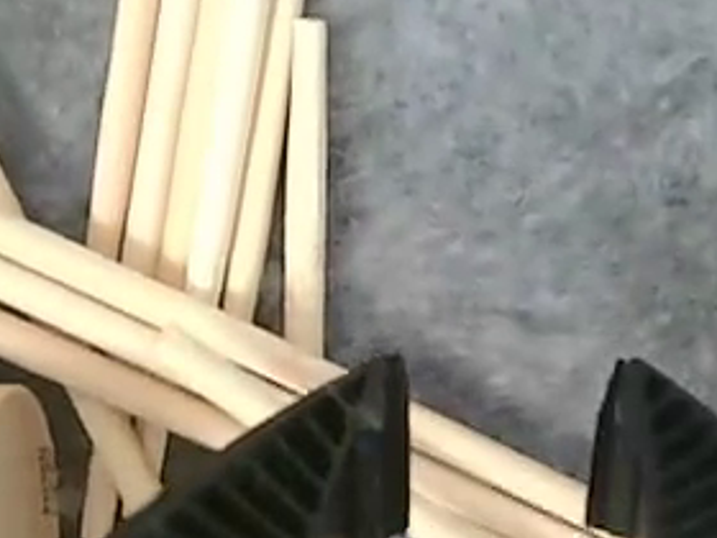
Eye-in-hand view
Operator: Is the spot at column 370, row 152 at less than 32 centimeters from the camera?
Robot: Yep.
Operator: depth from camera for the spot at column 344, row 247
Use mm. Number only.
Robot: 175
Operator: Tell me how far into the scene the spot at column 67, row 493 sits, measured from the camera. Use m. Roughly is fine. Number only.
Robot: 0.19
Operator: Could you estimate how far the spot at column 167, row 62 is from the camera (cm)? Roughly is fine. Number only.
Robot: 17
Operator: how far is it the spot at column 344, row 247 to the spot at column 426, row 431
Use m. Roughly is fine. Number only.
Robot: 0.03
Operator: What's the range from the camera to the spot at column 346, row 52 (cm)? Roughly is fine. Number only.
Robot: 17
